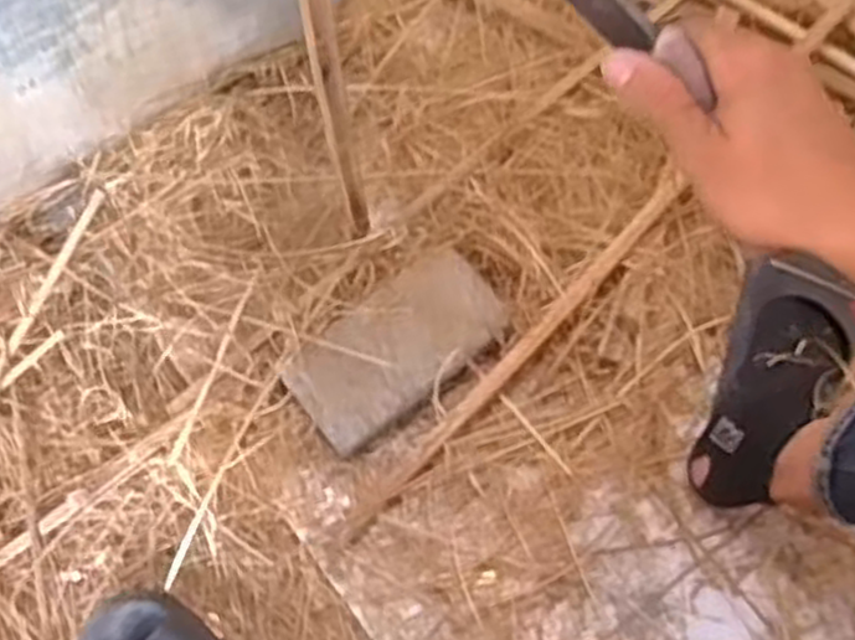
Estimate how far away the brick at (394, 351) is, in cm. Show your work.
Opposite edges: (310, 420), (486, 281)
Real size: about 21.1 cm
Size in pixels = sqrt((486 - 310)^2 + (420 - 281)^2) = 224 px
Focal length: about 940 px
Distance from the camera = focal length * real size / size in pixels = 940 * 21.1 / 224 = 88.5 cm
